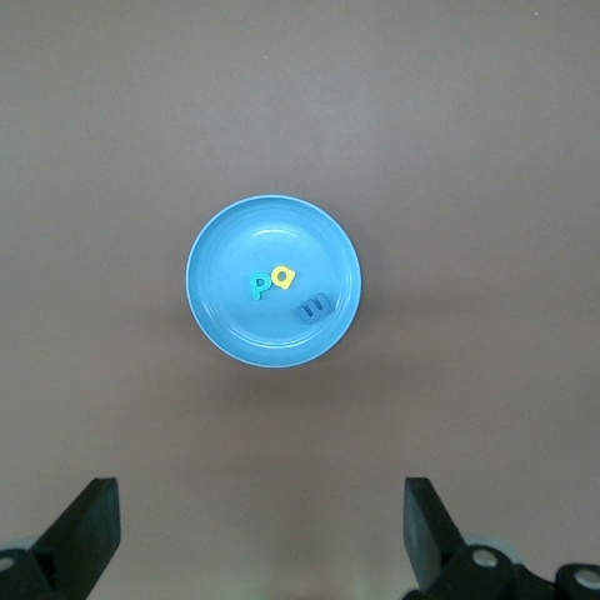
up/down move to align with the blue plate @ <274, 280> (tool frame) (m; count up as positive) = 0.056
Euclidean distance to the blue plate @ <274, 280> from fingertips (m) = 0.407
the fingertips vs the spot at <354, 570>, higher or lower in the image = higher
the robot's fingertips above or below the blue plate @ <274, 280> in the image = below
